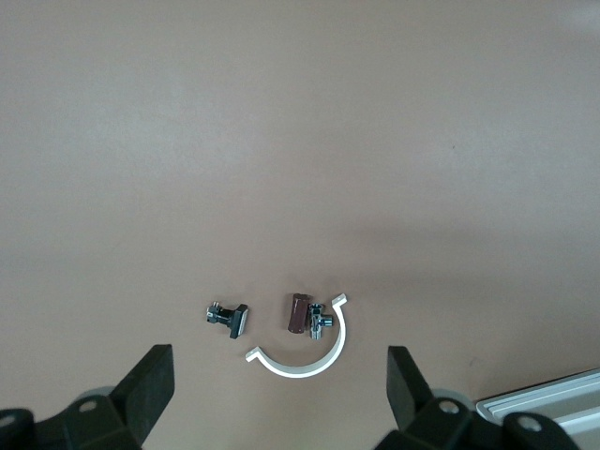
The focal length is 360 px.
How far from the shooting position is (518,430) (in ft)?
0.305

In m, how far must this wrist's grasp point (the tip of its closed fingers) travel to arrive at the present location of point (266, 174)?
0.452

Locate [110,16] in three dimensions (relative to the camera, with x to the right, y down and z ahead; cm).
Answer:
(-29.0, -32.0, 54.1)

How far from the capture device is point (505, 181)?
0.608 m

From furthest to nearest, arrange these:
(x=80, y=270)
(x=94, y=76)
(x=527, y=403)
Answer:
(x=527, y=403), (x=80, y=270), (x=94, y=76)

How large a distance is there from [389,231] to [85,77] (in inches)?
21.17

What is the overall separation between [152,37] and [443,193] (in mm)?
523

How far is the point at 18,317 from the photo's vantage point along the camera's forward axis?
1.987 feet

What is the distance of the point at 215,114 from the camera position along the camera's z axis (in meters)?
0.570

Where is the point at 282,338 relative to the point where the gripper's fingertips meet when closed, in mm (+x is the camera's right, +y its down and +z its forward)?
(-25, 129, 468)

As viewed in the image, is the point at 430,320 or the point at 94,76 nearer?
the point at 94,76

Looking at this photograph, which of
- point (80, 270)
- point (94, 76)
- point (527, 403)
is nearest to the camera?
point (94, 76)

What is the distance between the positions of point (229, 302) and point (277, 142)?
0.278 m

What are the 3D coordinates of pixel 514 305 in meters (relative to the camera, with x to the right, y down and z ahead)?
(0.377, 0.136, 0.643)

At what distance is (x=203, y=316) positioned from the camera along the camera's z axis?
0.620 m

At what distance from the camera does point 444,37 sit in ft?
1.862

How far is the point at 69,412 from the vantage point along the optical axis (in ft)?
0.340

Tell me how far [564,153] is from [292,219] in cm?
47.1

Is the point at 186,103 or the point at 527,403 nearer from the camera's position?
the point at 186,103

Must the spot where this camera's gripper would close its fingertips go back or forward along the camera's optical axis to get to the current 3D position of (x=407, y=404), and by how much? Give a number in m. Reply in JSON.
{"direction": "back", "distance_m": 0.043}

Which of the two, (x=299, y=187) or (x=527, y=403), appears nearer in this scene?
(x=299, y=187)

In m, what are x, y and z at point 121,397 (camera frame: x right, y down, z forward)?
(-0.058, 0.054, 0.115)

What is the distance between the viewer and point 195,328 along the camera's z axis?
62.3 cm

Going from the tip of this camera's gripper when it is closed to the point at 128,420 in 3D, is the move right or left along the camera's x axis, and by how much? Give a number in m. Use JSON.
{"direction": "left", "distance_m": 0.046}

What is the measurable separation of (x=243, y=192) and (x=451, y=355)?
469 mm

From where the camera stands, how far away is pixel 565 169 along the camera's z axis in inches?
23.96

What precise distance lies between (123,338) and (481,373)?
64.2 cm
